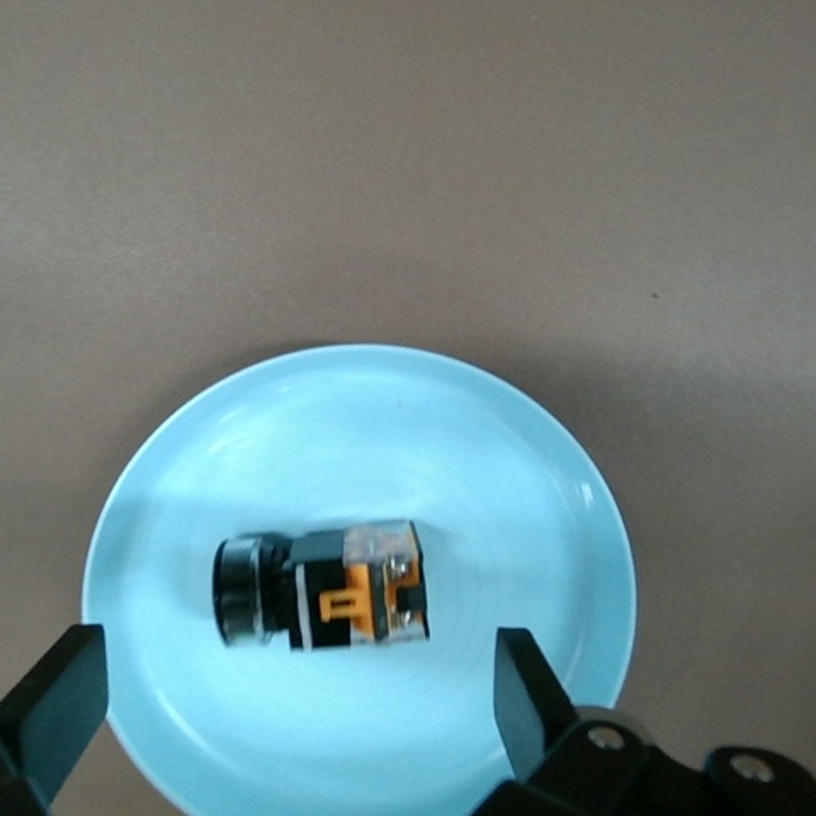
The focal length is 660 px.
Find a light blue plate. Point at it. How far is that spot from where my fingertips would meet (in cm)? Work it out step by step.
Where the fingertips would meet: at (300, 664), depth ≈ 16.4 cm
Light blue plate: at (339, 434), depth ≈ 22.6 cm
Forward = object depth − fingertip depth = 22.6 − 16.4 = 6.2 cm
Right of the fingertips ≈ 0.9 cm
Down from the fingertips ≈ -5.6 cm
Total distance = √(forward² + right² + down²) = √(6.2² + 0.9² + (-5.6)²) = 8.4 cm
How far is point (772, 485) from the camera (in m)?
0.238
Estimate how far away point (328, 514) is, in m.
0.231
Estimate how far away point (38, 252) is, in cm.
22.0
